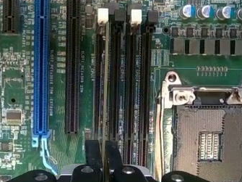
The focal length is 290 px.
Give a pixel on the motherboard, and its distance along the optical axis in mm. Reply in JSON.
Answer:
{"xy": [23, 96], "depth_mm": 186}

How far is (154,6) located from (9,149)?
138 mm

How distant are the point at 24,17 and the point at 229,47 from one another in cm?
13.9

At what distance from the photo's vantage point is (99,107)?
7.67 inches

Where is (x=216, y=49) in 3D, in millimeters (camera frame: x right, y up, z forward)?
(63, 28, 200)

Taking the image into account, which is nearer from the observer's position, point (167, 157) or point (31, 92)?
point (31, 92)

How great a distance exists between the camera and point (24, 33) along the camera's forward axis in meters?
0.18

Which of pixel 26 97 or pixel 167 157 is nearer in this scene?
pixel 26 97

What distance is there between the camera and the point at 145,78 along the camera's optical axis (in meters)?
0.20

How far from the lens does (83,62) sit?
19.0 cm

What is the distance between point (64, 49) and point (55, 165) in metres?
0.08

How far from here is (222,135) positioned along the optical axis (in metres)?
0.21

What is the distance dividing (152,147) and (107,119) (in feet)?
0.12

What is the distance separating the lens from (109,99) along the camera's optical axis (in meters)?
0.19

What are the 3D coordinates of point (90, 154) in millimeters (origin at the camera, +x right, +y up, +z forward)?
(-14, -29, 132)

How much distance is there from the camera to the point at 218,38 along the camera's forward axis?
200 mm

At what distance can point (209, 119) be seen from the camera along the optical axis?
208mm
